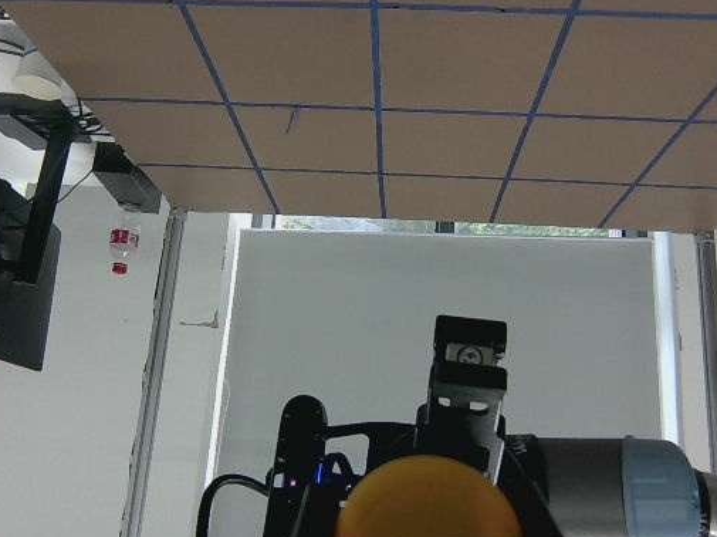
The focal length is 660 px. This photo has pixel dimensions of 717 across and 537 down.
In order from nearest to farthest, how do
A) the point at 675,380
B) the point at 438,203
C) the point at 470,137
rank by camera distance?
the point at 470,137 → the point at 438,203 → the point at 675,380

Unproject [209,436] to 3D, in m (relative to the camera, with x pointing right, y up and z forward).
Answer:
(-0.542, -0.613, 2.398)

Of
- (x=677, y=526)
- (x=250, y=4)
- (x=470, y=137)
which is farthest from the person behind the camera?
(x=470, y=137)

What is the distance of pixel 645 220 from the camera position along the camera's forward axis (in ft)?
4.570

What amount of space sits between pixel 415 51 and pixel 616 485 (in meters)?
0.635

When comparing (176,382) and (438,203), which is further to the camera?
(176,382)

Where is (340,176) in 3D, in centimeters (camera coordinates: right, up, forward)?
(-3.5, 17.5, 126.7)

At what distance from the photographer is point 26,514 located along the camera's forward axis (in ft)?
7.562

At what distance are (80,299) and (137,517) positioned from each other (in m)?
1.445

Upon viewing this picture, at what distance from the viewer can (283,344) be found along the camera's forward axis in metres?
2.517

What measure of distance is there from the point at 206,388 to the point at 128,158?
1.295m

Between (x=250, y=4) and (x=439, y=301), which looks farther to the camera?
(x=439, y=301)

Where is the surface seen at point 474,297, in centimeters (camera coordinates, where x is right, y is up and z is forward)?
(44.8, -11.2, 252.9)

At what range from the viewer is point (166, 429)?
2.408 meters

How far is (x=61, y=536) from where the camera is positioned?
227.9cm

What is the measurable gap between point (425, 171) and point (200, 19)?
1.712 feet

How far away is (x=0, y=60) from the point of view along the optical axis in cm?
108.8

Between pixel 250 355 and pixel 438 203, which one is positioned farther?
pixel 250 355

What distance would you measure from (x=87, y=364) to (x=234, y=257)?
0.671 meters

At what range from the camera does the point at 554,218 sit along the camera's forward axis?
1.409 meters

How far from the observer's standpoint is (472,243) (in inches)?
101.88

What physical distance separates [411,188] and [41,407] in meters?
1.806

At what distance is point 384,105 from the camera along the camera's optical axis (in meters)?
1.018
